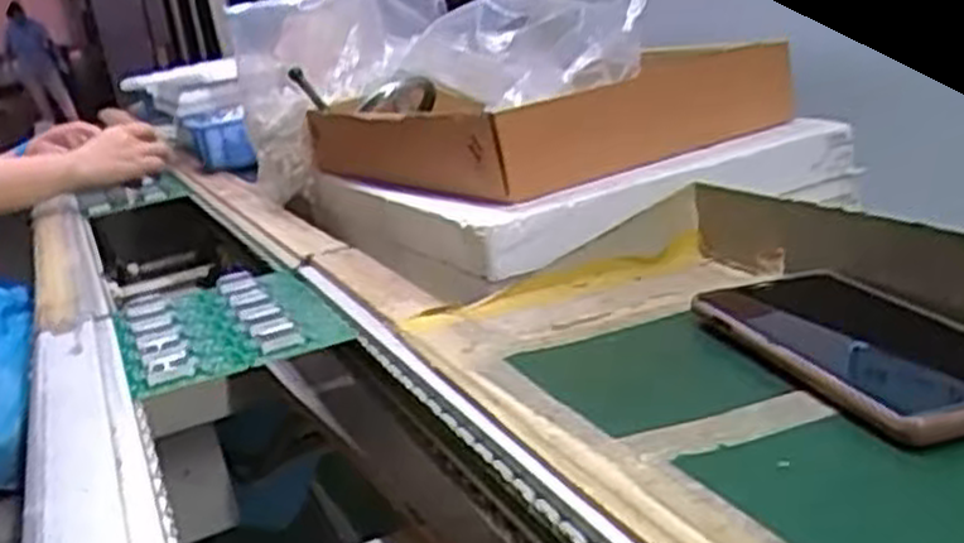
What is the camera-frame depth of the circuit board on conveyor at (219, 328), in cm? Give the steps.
Opposite edges: (124, 367), (336, 310)
Real size parallel to the image plane: about 14.6 cm
Size in pixels = sqrt((336 - 124)^2 + (367 - 310)^2) = 220 px
Focal length: about 980 px
Depth = focal length * real size / size in pixels = 980 * 14.6 / 220 = 65.0 cm
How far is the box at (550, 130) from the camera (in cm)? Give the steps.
Opposite edges: (313, 164), (792, 76)
Real size parallel to the image plane: about 39.8 cm
Size in pixels = sqrt((792 - 313)^2 + (164 - 76)^2) = 487 px
Depth = focal length * real size / size in pixels = 980 * 39.8 / 487 = 80.1 cm
